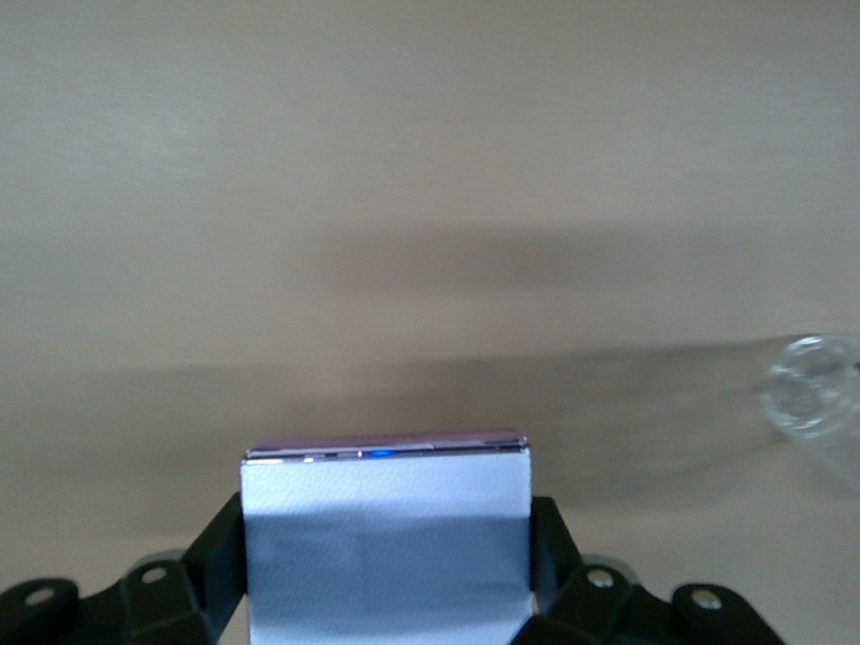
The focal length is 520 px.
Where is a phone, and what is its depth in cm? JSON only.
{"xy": [386, 538], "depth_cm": 13.5}
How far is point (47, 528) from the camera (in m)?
0.270
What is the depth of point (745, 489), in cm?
31.2
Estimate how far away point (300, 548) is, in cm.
13.5
